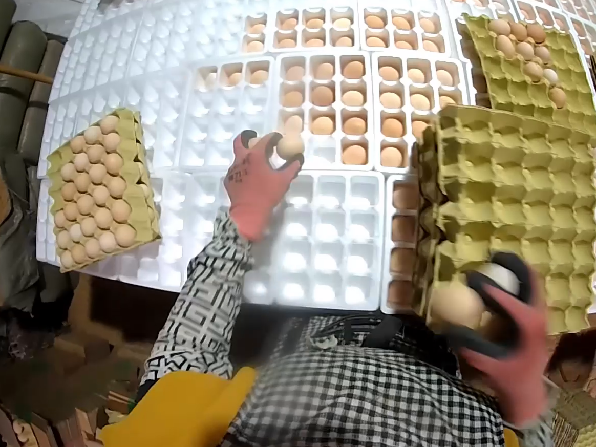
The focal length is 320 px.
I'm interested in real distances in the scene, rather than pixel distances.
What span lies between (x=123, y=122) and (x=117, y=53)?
0.282 metres

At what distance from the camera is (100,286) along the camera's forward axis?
5.189ft

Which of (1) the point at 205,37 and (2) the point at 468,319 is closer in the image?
(2) the point at 468,319

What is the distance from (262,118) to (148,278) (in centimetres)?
40.0

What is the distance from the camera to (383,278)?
526 millimetres

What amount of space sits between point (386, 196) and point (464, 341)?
338 millimetres

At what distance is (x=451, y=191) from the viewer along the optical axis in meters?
0.358

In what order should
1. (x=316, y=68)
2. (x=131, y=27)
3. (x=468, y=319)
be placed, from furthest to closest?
(x=131, y=27), (x=316, y=68), (x=468, y=319)

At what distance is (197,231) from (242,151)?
23.5cm

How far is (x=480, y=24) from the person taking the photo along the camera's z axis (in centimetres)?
46.4

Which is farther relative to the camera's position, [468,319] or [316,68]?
[316,68]

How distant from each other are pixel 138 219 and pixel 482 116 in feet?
1.909

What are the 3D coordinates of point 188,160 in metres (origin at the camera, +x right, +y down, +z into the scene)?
(-0.215, -0.125, 0.588)

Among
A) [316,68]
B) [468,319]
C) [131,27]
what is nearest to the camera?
[468,319]

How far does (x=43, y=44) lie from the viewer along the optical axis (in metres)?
0.934

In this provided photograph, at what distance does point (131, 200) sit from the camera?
1.729 ft

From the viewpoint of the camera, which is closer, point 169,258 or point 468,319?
point 468,319

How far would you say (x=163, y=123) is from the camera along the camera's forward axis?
0.611m

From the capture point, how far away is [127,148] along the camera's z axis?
1.768ft

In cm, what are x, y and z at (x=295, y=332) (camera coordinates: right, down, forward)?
(-0.4, 18.0, 49.7)

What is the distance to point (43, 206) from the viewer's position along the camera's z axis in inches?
26.12

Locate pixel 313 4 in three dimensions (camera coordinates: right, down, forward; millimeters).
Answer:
(40, -471, 557)

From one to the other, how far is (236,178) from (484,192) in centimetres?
32.5
